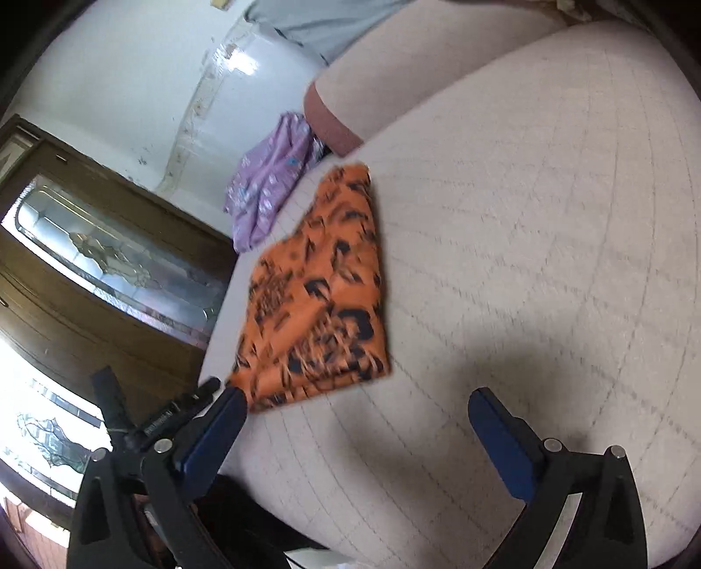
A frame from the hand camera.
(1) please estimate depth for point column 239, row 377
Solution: 30.2 centimetres
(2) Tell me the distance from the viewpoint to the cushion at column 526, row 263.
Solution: 14.5 centimetres
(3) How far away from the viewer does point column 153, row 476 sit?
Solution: 4.6 centimetres
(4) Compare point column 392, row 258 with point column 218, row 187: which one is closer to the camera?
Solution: point column 392, row 258
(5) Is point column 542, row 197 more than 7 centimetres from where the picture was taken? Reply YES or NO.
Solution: YES
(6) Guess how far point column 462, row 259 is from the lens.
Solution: 18.9 centimetres
